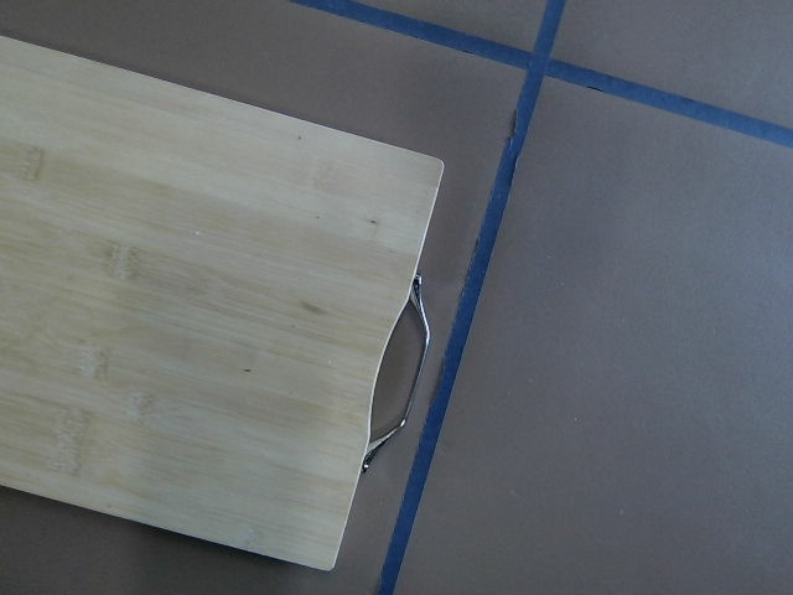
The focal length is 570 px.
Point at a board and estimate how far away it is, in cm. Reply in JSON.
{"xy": [211, 253], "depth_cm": 31.7}
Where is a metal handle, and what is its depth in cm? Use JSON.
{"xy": [414, 300], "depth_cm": 33.0}
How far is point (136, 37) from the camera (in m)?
0.326
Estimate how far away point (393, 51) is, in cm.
32.9
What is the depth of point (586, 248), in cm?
33.4
